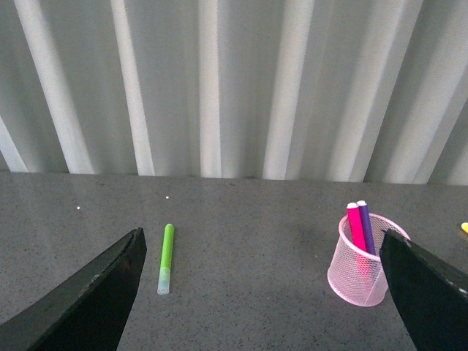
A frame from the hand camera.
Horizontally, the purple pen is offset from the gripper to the right.
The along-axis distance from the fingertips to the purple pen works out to 24.1 centimeters.
